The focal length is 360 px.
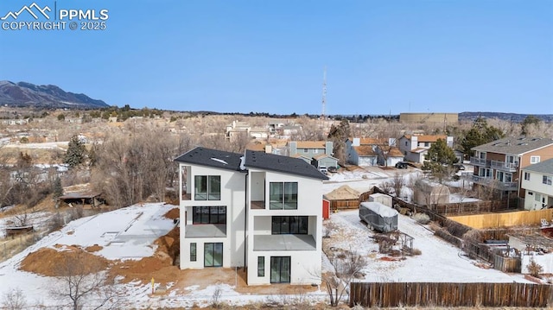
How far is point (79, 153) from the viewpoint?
60.9 meters

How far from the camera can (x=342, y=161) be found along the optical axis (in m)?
62.7

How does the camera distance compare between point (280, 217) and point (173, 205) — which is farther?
point (173, 205)

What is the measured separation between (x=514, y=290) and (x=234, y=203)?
14.1 meters

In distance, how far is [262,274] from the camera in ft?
61.1

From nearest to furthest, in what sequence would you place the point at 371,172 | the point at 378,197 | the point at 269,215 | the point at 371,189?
the point at 269,215
the point at 378,197
the point at 371,189
the point at 371,172

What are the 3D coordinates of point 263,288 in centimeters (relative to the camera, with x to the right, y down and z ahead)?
(-62, 667, 1802)

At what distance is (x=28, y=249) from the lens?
23.9m

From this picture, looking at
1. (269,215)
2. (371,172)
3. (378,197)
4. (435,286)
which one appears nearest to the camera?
(435,286)

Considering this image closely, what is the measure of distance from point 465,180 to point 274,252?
32.6 m

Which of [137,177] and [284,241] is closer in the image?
[284,241]

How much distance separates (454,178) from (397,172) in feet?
30.0

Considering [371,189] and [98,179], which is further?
[98,179]

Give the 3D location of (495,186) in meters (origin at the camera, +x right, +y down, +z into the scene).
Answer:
(21.27, 3.02, 35.12)

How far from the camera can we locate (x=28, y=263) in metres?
20.6

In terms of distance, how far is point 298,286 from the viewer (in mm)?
18422

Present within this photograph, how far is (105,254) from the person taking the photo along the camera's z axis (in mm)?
22000

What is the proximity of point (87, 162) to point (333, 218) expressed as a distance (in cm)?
4962

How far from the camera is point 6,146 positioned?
7381 centimetres

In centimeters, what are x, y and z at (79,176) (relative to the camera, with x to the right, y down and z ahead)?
(-3003, 329, 5500)

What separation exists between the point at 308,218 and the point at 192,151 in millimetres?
8827

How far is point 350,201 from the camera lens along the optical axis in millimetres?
34719

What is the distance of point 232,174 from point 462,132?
2897 inches
